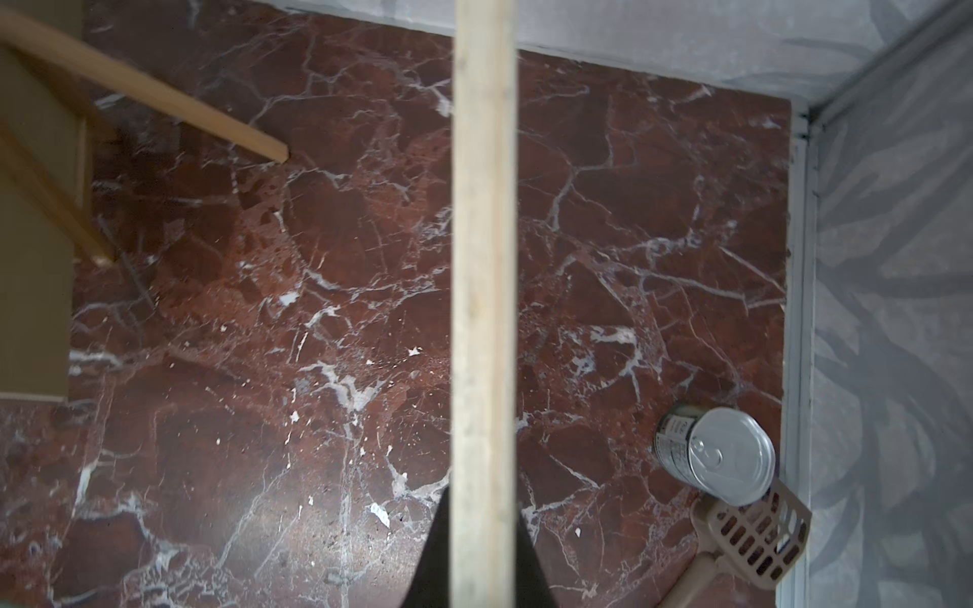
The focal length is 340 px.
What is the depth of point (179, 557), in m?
0.35
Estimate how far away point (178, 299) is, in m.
0.40
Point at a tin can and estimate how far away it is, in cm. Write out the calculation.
Location: (714, 448)
Opposite edges: (697, 488), (736, 410)
Size in the image = √((736 - 697)² + (488 - 410)²) = 87 px
Actual size ≈ 7.5 cm
Depth = focal length · actual size / size in the image = 340 · 7.5 / 87 = 29.3 cm
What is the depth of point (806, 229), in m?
0.46
